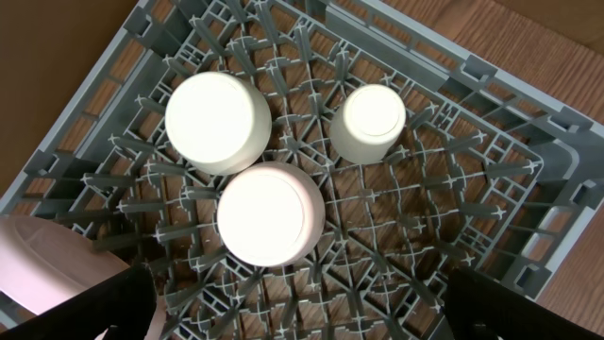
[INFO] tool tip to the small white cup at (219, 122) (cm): 25
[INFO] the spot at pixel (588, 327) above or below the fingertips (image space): below
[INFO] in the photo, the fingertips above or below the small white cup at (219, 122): below
